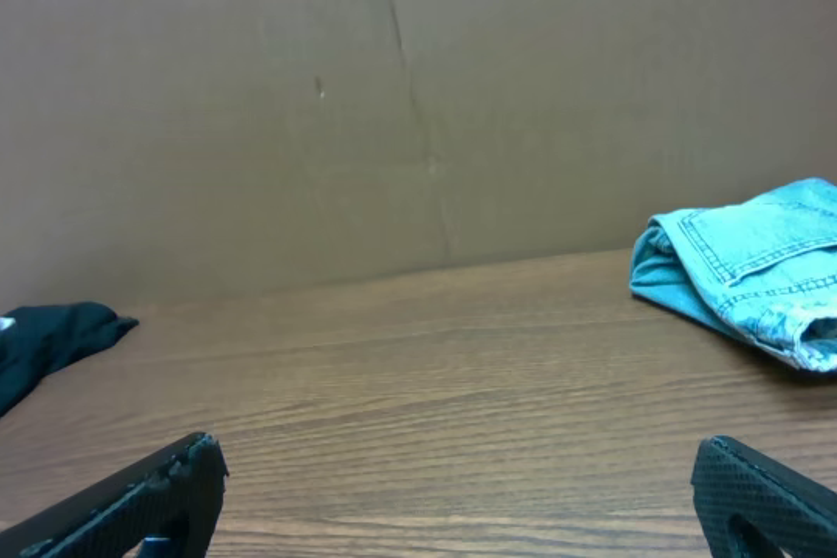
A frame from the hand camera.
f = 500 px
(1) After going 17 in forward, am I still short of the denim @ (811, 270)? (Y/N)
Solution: N
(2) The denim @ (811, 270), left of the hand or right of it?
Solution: Pretty sure it's right.
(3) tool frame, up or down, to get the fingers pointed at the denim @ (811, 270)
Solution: You'd move down.
